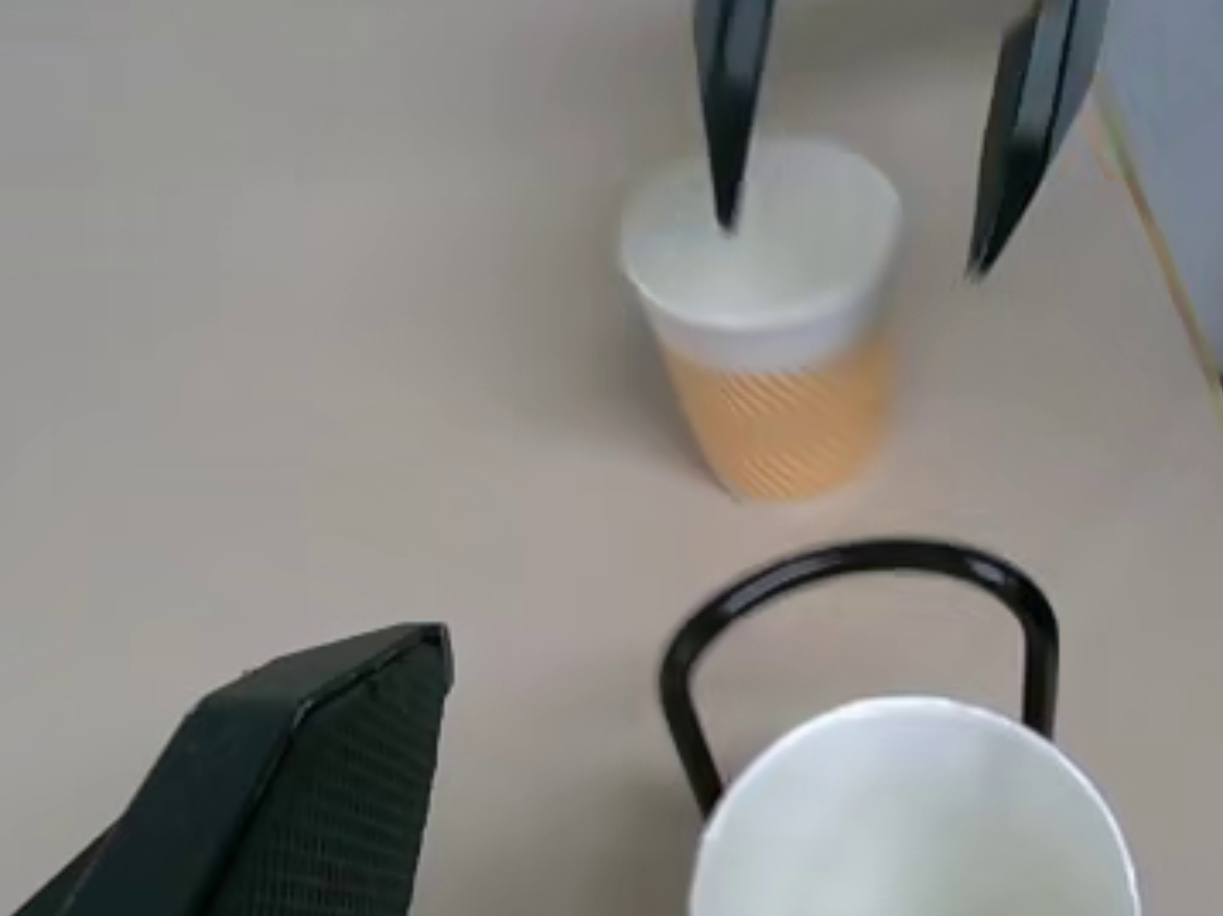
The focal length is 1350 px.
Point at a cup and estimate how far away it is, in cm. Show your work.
Pixel: (766, 309)
Endpoints: (666, 363), (887, 271)
Apparent size = sqrt((887 - 666)^2 + (363 - 271)^2) = 239 px
Real size: about 6.1 cm
Distance from the camera = focal length * real size / apparent size = 1350 * 6.1 / 239 = 34.5 cm
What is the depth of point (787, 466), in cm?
37.8
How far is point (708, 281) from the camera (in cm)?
33.8
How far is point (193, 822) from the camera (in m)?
0.069
